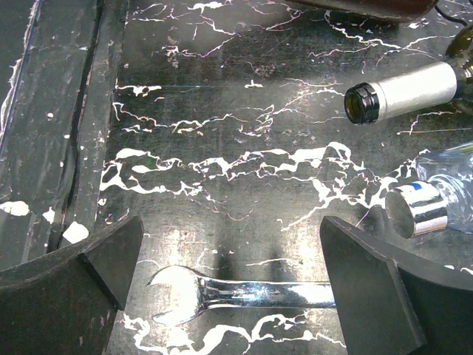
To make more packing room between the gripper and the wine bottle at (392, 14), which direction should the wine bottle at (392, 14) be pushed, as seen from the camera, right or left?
Right

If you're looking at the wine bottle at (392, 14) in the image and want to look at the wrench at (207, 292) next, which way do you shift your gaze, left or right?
Left

